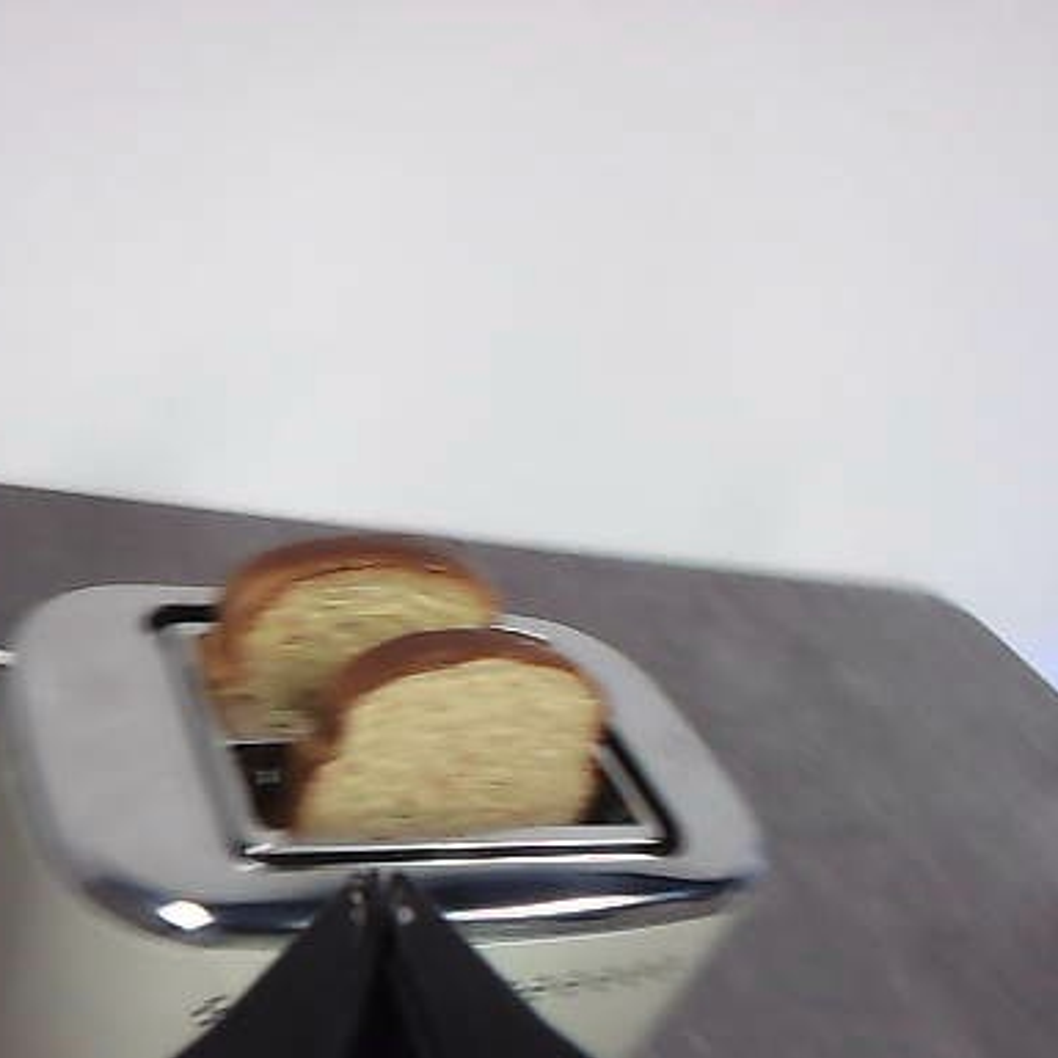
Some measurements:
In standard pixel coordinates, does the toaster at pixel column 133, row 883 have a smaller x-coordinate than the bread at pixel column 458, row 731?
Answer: yes
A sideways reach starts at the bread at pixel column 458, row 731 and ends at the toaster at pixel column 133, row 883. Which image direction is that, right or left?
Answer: left
